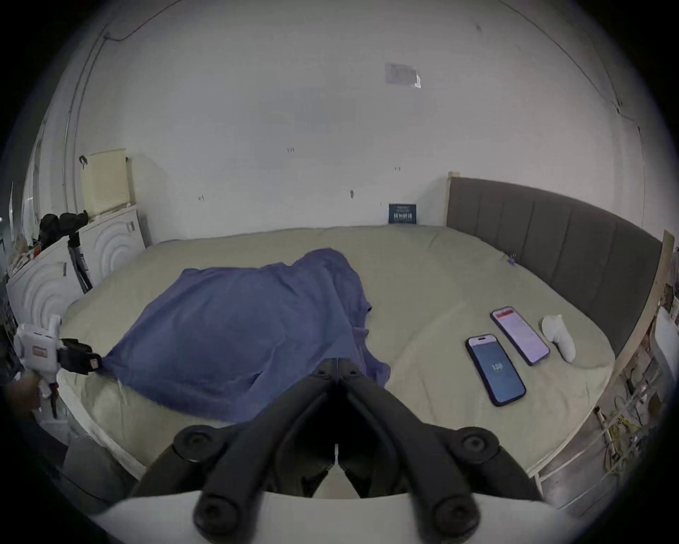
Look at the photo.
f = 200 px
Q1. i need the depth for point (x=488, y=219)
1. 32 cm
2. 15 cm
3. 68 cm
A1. 3. 68 cm

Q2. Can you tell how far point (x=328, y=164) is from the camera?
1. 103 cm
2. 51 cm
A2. 1. 103 cm

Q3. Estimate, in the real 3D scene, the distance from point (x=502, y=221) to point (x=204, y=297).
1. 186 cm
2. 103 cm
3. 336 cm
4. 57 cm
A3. 2. 103 cm

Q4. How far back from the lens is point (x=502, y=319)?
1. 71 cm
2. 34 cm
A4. 2. 34 cm

